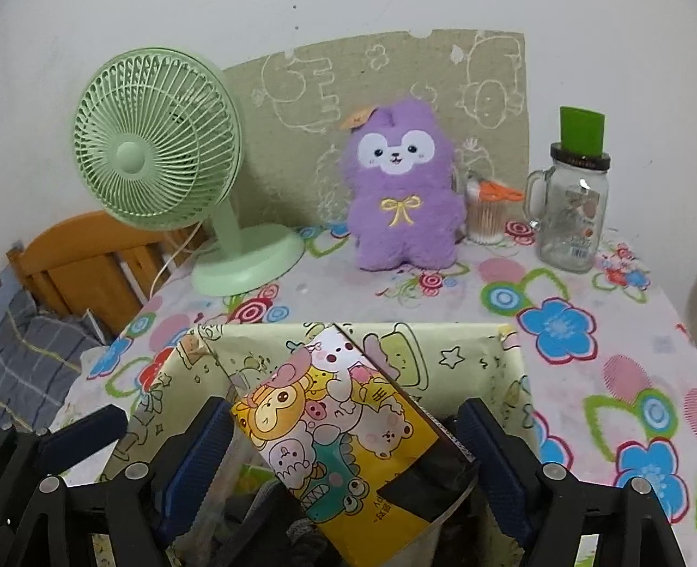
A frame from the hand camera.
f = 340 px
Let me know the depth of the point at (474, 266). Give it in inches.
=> 14.9 inches
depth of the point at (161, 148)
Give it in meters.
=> 0.272 meters
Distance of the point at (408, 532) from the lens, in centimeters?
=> 7.2 centimeters
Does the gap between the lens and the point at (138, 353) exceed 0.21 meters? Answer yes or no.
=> yes
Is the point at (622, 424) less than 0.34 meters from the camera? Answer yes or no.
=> yes
